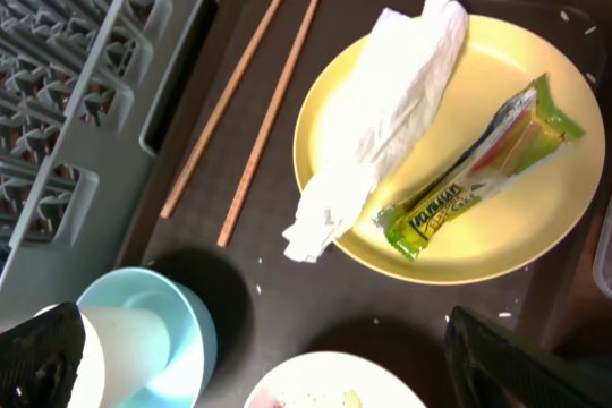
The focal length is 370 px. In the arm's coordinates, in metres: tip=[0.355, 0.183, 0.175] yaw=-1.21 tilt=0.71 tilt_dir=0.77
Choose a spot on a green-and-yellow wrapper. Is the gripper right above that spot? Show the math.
Green-and-yellow wrapper: pixel (530, 130)
Where the gripper would land: (342, 303)
Offset right in the picture ~ 0.123 m
Offset up in the picture ~ 0.108 m
Picture right, in the arm's axes = (cos(yaw), sin(yaw)) = (cos(-1.21), sin(-1.21)) = (0.353, -0.936)
Picture up, in the arm's axes = (-sin(yaw), cos(yaw)) = (0.936, 0.353)
Move = offset right * picture right + offset up * picture up = 0.123 * (0.353, -0.936) + 0.108 * (0.936, 0.353) = (0.145, -0.077) m
New position = tip + move = (0.355, 0.183) + (0.145, -0.077) = (0.500, 0.106) m
Distance to move = sqrt(0.145**2 + (-0.077)**2) = 0.164 m
Lined up (within 0.02 m)? 0.164 >= 0.02, so no
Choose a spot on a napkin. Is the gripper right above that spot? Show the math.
Napkin: pixel (382, 112)
Where the gripper would land: (342, 303)
Offset right in the picture ~ 0.035 m
Offset up in the picture ~ 0.125 m
Picture right, in the arm's axes = (cos(yaw), sin(yaw)) = (cos(-1.21), sin(-1.21)) = (0.353, -0.936)
Picture up, in the arm's axes = (-sin(yaw), cos(yaw)) = (0.936, 0.353)
Move = offset right * picture right + offset up * picture up = 0.035 * (0.353, -0.936) + 0.125 * (0.936, 0.353) = (0.129, 0.011) m
New position = tip + move = (0.355, 0.183) + (0.129, 0.011) = (0.484, 0.194) m
Distance to move = sqrt(0.129**2 + 0.011**2) = 0.129 m
Lined up (within 0.02 m)? 0.129 >= 0.02, so no
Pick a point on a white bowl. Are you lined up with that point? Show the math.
White bowl: pixel (322, 374)
Where the gripper would land: (342, 303)
Offset right in the picture ~ -0.011 m
Offset up in the picture ~ -0.043 m
Picture right, in the arm's axes = (cos(yaw), sin(yaw)) = (cos(-1.21), sin(-1.21)) = (0.353, -0.936)
Picture up, in the arm's axes = (-sin(yaw), cos(yaw)) = (0.936, 0.353)
Move = offset right * picture right + offset up * picture up = -0.011 * (0.353, -0.936) + (-0.043) * (0.936, 0.353) = (-0.044, -0.005) m
New position = tip + move = (0.355, 0.183) + (-0.044, -0.005) = (0.311, 0.178) m
Distance to move = sqrt((-0.044)**2 + (-0.005)**2) = 0.044 m
Lined up (within 0.02 m)? 0.044 >= 0.02, so no
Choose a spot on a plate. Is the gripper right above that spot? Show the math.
Plate: pixel (513, 227)
Where the gripper would land: (342, 303)
Offset right in the picture ~ 0.110 m
Offset up in the picture ~ 0.050 m
Picture right, in the arm's axes = (cos(yaw), sin(yaw)) = (cos(-1.21), sin(-1.21)) = (0.353, -0.936)
Picture up, in the arm's axes = (-sin(yaw), cos(yaw)) = (0.936, 0.353)
Move = offset right * picture right + offset up * picture up = 0.110 * (0.353, -0.936) + 0.050 * (0.936, 0.353) = (0.086, -0.085) m
New position = tip + move = (0.355, 0.183) + (0.086, -0.085) = (0.441, 0.098) m
Distance to move = sqrt(0.086**2 + (-0.085)**2) = 0.121 m
Lined up (within 0.02 m)? 0.121 >= 0.02, so no
